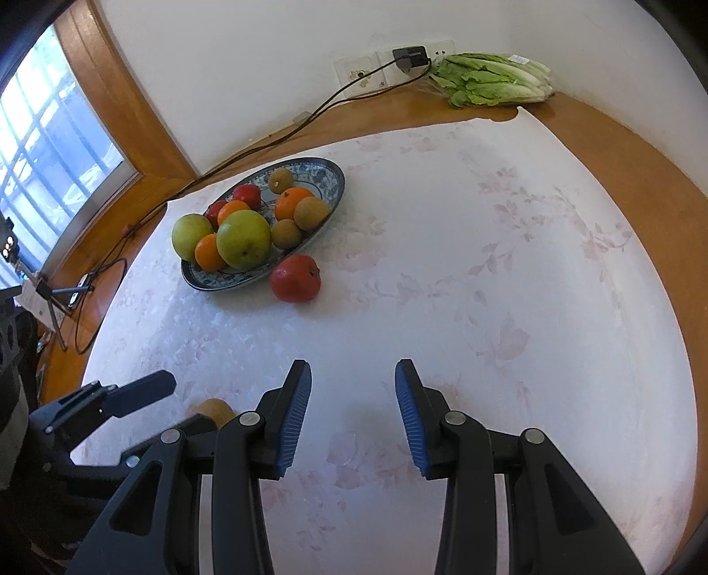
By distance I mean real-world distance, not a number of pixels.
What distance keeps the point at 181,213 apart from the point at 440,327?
41.4 centimetres

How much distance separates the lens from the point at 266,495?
4.56 inches

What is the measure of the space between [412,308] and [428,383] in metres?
0.045

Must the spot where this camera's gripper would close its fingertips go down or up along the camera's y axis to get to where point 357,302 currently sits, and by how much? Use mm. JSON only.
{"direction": "up", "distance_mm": 33}

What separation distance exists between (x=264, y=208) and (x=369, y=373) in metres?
0.203

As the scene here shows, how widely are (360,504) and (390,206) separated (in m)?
0.205

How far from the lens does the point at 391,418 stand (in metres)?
0.125

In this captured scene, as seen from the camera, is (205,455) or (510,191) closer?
(205,455)

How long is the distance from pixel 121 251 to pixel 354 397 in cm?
57.5

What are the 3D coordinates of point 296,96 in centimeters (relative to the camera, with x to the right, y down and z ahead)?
(-11.0, -38.0, 40.4)

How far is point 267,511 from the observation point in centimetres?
11.0

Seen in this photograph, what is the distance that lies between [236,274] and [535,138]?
0.329m

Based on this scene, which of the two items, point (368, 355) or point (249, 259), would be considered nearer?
point (368, 355)

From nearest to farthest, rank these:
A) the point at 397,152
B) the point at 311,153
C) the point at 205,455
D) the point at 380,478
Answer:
the point at 205,455, the point at 380,478, the point at 397,152, the point at 311,153

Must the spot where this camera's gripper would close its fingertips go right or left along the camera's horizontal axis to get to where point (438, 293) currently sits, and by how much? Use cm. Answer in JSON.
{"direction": "right", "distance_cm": 4.8}

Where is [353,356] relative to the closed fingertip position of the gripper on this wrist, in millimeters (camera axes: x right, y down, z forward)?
(-1, -4, 21)

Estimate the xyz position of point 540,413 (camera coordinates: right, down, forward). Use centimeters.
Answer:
(9.1, 5.7, 10.1)

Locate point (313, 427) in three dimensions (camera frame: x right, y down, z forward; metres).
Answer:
(-0.022, 0.070, 0.133)

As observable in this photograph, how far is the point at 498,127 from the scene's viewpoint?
0.244 meters

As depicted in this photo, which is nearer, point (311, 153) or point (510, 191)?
point (510, 191)

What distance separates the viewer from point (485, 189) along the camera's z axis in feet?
0.620

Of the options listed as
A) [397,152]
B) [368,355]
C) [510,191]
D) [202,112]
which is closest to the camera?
[368,355]

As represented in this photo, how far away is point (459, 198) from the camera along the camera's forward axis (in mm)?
192

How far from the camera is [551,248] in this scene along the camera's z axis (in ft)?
0.471

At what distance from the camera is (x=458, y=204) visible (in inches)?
7.45

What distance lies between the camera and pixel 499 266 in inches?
5.93

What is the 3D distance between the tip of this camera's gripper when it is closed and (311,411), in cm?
3.7
